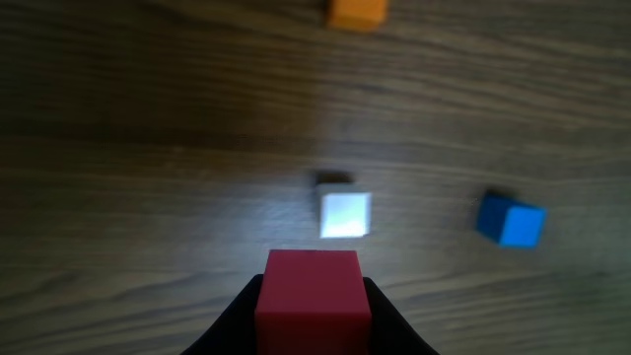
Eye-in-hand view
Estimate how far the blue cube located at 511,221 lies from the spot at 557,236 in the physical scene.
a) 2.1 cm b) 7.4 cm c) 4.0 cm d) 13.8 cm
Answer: b) 7.4 cm
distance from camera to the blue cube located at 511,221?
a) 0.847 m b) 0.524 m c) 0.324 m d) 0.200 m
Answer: d) 0.200 m
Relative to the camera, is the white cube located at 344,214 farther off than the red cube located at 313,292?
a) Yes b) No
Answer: a) Yes
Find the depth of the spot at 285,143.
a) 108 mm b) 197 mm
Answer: b) 197 mm
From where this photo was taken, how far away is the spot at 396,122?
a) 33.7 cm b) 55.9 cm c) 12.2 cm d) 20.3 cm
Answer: d) 20.3 cm
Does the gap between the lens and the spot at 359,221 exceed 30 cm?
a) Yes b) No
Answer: b) No
